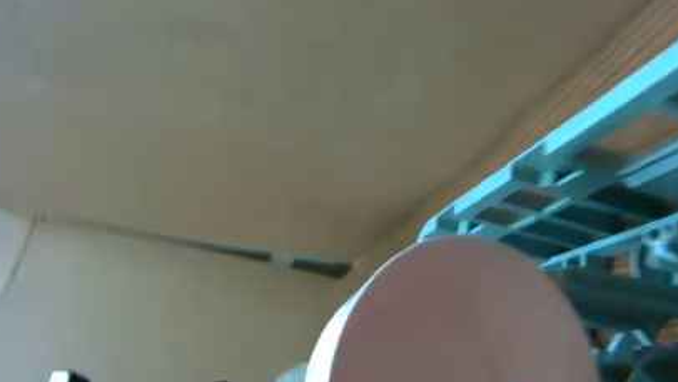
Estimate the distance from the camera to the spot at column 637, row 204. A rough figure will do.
242 mm.
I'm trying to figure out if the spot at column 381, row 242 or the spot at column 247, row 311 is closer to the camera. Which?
The spot at column 381, row 242.
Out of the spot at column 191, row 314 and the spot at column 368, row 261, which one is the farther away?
The spot at column 191, row 314.
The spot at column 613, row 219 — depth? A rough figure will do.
269 mm.
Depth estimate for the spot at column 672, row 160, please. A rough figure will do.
208 mm.
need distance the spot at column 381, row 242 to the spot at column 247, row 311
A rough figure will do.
580 mm.
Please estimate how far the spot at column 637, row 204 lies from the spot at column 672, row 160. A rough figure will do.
39 mm.
